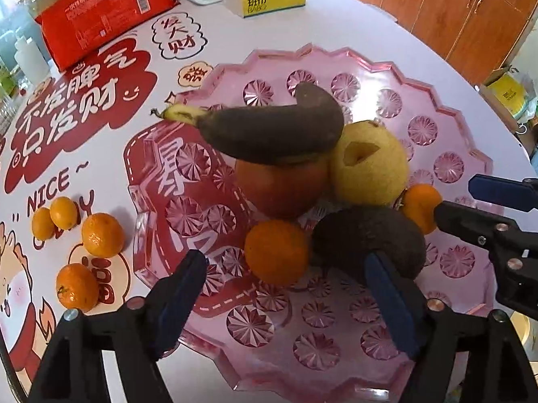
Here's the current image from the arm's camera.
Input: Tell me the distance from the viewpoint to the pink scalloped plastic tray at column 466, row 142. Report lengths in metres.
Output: Its depth is about 0.173m.
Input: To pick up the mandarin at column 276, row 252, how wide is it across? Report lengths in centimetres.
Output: Probably around 4.2cm.
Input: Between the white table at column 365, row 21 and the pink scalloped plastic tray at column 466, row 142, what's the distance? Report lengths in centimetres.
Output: Around 34.8cm.
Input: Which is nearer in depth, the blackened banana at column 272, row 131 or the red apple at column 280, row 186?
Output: The blackened banana is closest.
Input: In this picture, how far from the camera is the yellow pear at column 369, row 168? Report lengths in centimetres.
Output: The camera is 16.3cm from the yellow pear at column 369, row 168.
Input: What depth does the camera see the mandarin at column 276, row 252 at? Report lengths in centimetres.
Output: Looks like 14.6cm.
